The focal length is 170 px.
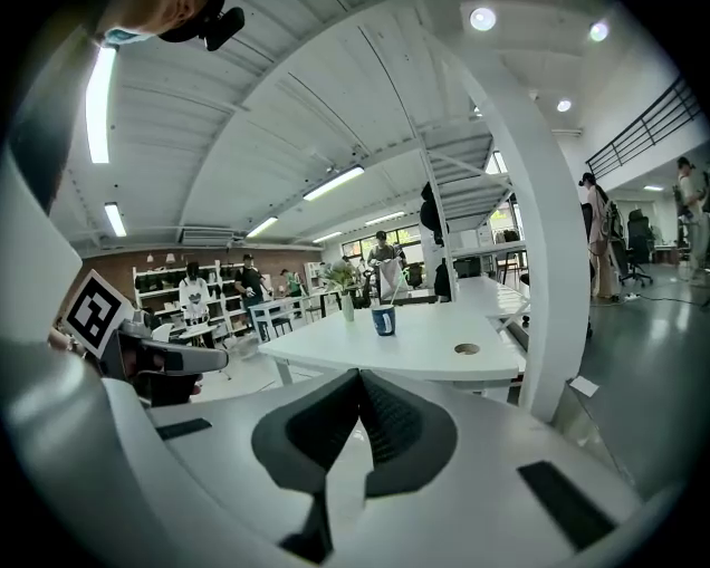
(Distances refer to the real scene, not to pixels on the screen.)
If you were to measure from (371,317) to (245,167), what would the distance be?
3157mm

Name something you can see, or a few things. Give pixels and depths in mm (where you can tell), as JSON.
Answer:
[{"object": "thin stick", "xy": [396, 290]}, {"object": "cup", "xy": [383, 320], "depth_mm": 535}]

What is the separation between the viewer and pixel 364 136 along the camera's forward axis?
211.6 centimetres

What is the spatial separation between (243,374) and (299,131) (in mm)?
3633

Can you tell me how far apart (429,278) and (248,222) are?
6195mm

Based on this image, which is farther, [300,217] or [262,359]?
[300,217]

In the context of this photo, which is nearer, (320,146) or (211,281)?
(320,146)

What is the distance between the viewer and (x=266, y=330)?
2.956 metres

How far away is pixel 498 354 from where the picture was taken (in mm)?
299

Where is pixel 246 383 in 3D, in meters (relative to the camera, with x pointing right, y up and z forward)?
(-1.509, -1.376, 1.902)

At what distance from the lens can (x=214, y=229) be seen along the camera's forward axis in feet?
12.245

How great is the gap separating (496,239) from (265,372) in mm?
7204

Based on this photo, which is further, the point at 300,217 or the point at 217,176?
the point at 300,217

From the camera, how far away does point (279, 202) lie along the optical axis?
3.711m

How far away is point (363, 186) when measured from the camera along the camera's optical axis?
12.447 ft

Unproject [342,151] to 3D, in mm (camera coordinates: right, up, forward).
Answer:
(-219, 2236, 2403)

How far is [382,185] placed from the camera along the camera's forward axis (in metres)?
3.854

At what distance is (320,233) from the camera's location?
5486 millimetres
